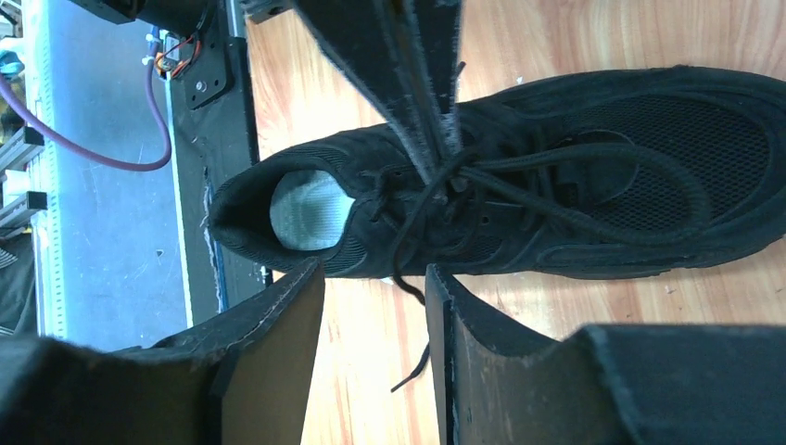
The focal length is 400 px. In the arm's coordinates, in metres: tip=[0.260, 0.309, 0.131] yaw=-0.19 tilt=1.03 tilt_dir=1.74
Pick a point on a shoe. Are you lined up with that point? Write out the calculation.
Shoe: pixel (620, 164)
Going straight down, the gripper lands at: (411, 264)
Offset right in the picture ≈ 0.081 m
Offset up in the picture ≈ 0.037 m
Picture right, in the arm's axes = (cos(yaw), sin(yaw)) = (cos(-0.19), sin(-0.19)) = (0.982, -0.189)
Picture up, in the arm's axes = (-sin(yaw), cos(yaw)) = (0.189, 0.982)
Move = offset right × picture right + offset up × picture up = 0.081 × (0.982, -0.189) + 0.037 × (0.189, 0.982) = (0.087, 0.021) m
Goal = tip + move = (0.260, 0.309) + (0.087, 0.021) = (0.347, 0.330) m
Length of the move = √(0.087² + 0.021²) = 0.089 m
Lined up (within 0.02 m)? 0.089 ≥ 0.02, so no
